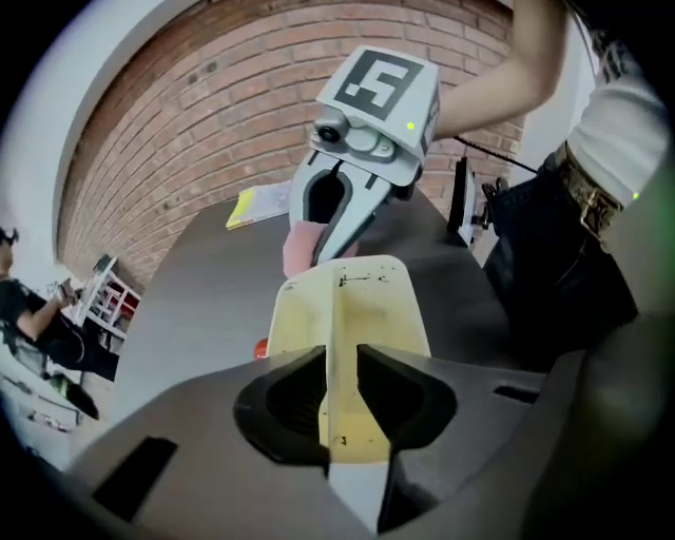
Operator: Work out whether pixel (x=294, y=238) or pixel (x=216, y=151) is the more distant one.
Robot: pixel (x=216, y=151)
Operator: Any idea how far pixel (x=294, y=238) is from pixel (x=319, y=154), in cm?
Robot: approx. 8.6 cm
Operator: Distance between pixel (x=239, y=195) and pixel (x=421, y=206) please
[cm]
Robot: approx. 54.5 cm
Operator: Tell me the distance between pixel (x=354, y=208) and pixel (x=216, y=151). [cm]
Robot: approx. 58.7 cm
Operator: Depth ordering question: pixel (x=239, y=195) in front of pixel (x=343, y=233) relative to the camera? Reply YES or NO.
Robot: NO
